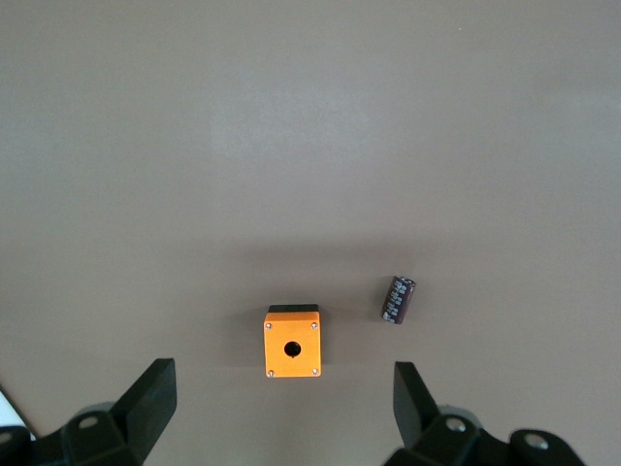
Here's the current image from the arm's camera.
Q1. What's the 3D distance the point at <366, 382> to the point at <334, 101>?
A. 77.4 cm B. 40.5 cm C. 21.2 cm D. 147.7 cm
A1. B

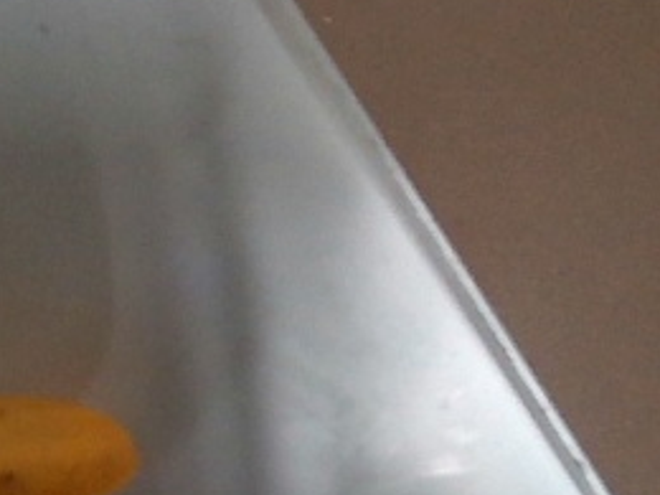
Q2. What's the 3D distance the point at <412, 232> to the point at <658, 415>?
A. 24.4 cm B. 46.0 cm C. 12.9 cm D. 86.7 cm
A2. A

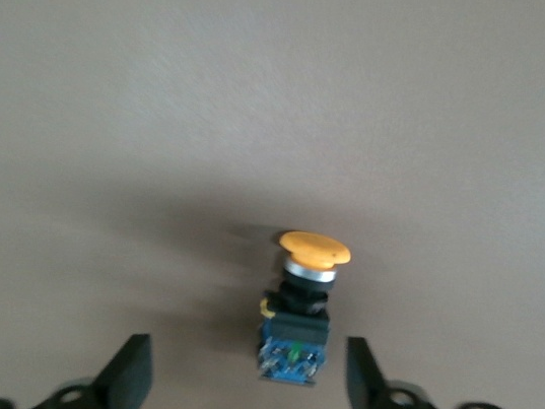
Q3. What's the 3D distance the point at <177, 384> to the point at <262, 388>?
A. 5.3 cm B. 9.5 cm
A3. A

